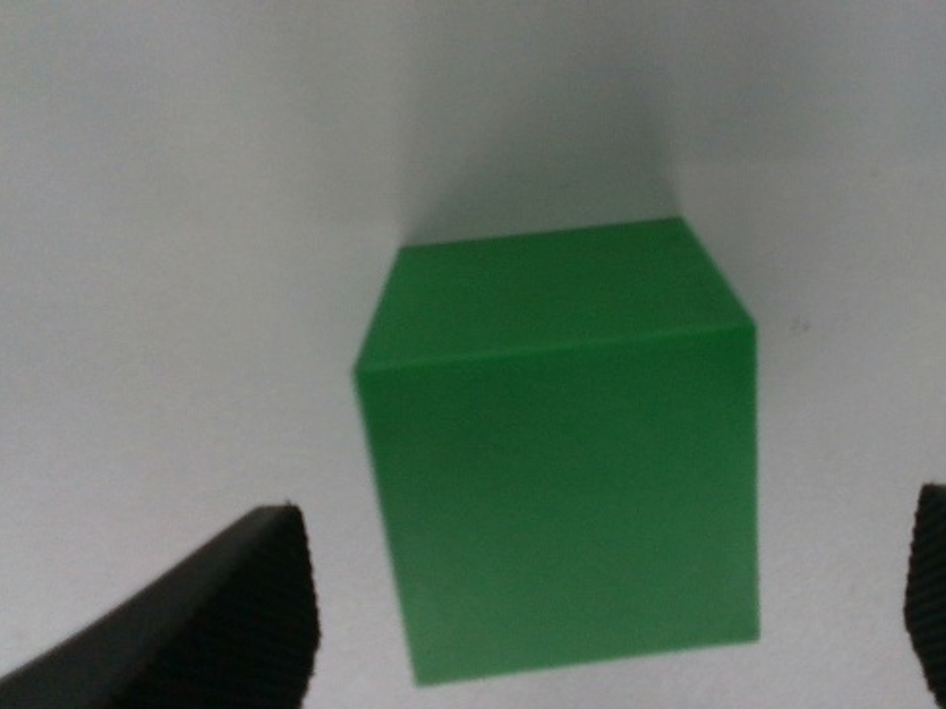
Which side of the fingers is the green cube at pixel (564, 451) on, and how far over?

Left: 0.8 cm

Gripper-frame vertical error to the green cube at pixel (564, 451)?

Up: 2.5 cm

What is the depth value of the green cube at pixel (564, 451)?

10.5 cm

